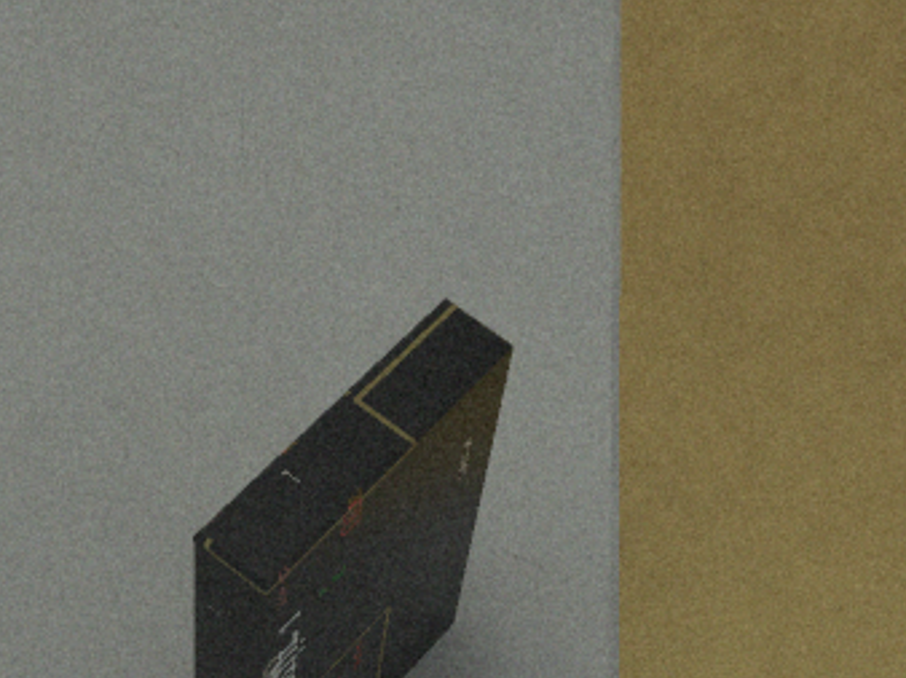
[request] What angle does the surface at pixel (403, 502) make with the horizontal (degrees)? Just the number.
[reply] 90
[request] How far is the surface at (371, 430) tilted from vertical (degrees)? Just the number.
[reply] 90
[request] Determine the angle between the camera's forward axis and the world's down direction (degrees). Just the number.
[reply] 36
